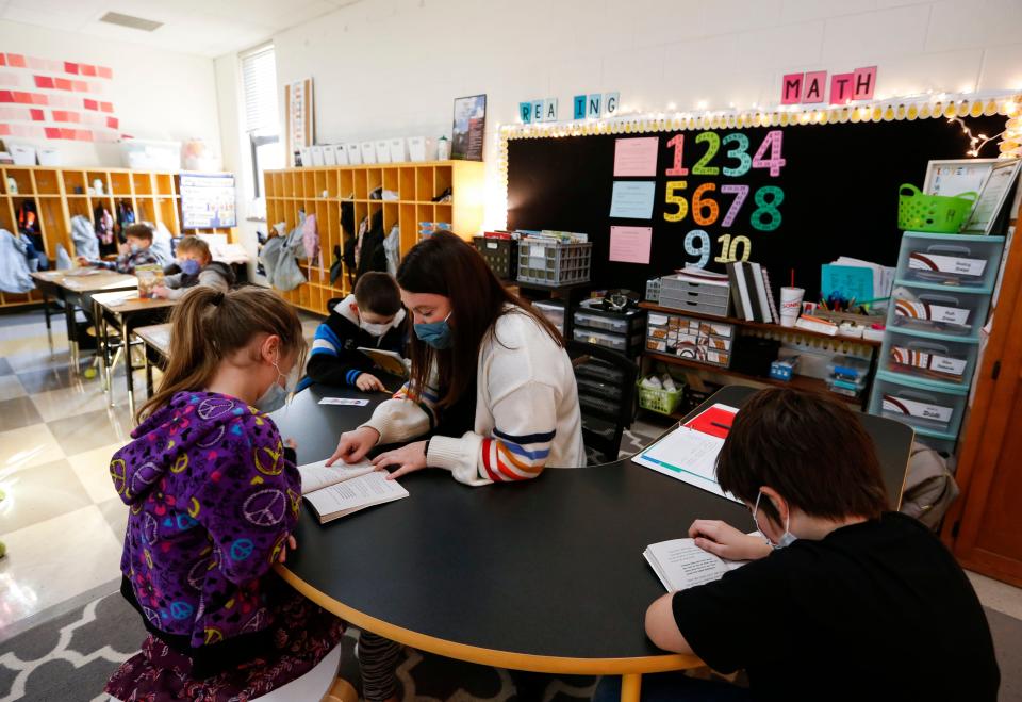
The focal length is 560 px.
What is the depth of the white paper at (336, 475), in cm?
132.3
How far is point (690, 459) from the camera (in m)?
1.450
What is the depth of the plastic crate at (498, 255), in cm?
369.9
